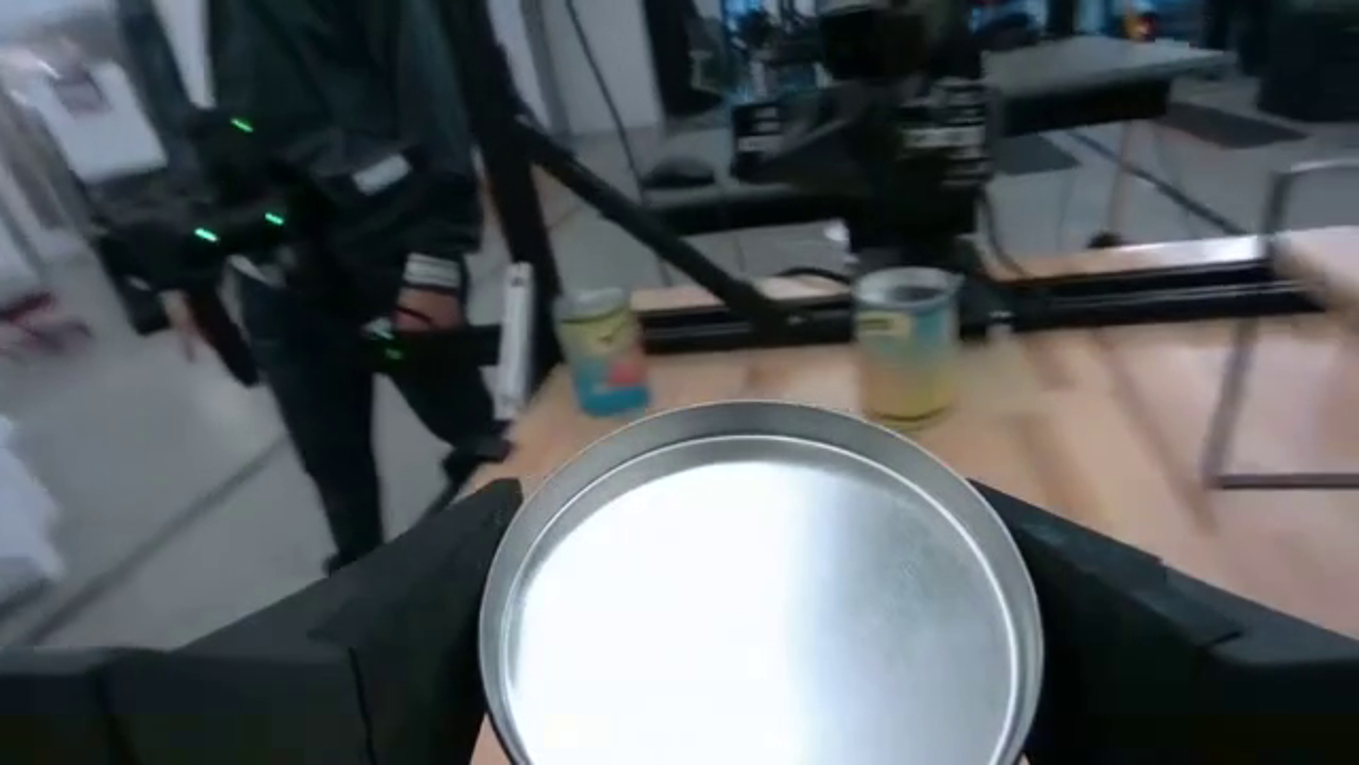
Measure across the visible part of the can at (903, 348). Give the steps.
True span ≈ 6.7 cm
Edge pixels: (858, 348), (958, 348)
Span in the image = 958 − 858 = 100 px
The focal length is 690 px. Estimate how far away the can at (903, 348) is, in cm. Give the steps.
Distance from the camera = focal length × true span / span in the image = 690 × 6.7 / 100 = 46.2 cm
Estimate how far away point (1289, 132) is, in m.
3.580
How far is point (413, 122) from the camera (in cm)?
81.7
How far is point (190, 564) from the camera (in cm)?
182.9
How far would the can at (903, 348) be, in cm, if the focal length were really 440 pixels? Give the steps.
Distance from the camera = focal length × true span / span in the image = 440 × 6.7 / 100 = 29.5 cm
